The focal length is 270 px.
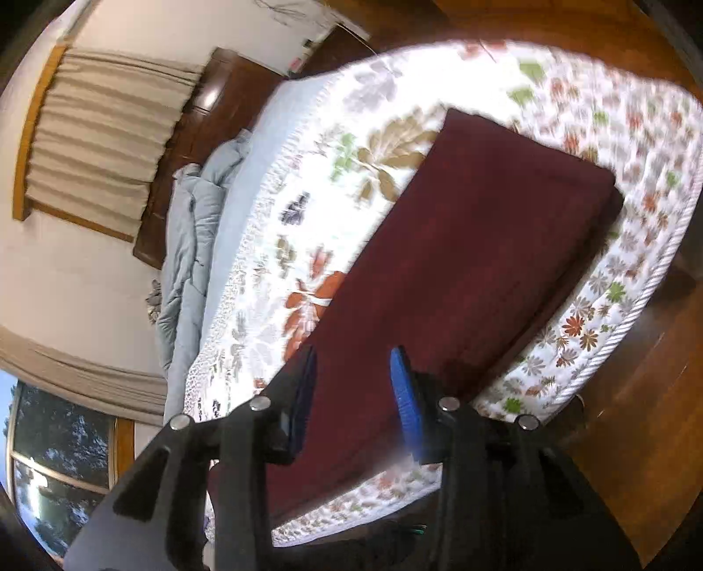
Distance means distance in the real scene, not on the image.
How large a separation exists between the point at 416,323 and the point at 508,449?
132 mm

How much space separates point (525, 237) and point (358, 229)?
17.5cm

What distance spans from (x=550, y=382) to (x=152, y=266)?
8.554ft

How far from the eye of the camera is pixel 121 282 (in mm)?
1860

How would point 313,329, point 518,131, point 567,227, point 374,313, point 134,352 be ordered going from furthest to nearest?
1. point 134,352
2. point 313,329
3. point 374,313
4. point 518,131
5. point 567,227

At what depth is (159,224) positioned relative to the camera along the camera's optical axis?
1736mm

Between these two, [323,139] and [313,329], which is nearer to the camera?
[313,329]

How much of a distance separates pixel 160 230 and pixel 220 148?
3.059ft

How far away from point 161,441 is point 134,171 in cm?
225.3

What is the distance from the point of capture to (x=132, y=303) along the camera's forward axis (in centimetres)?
196.4

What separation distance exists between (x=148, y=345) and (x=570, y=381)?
8.441 ft

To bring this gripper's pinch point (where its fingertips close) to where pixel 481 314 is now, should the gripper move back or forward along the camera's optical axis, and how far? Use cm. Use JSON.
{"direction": "forward", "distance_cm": 2.4}

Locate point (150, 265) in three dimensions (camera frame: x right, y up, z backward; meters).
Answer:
(-1.777, 0.209, -1.885)

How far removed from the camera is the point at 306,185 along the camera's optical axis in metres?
0.430

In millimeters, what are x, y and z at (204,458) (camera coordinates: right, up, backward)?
(-43, -49, -58)

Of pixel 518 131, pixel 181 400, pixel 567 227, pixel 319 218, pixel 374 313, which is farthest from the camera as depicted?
pixel 181 400

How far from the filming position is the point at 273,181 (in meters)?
0.630

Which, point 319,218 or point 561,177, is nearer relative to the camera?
point 561,177

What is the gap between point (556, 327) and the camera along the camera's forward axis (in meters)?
0.131

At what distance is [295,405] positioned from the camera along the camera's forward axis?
0.258 ft

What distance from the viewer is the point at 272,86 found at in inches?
55.15

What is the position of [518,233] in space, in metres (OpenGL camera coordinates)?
(0.101, 0.034, -0.140)

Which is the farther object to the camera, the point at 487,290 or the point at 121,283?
the point at 121,283

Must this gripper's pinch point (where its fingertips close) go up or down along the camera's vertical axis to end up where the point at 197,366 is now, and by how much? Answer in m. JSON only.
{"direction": "down", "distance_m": 0.298}

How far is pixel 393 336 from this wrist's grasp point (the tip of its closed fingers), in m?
0.083

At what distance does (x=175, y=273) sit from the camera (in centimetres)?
123.1

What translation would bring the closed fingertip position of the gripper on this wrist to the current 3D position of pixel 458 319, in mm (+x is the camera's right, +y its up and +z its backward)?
(67, 17, -36)
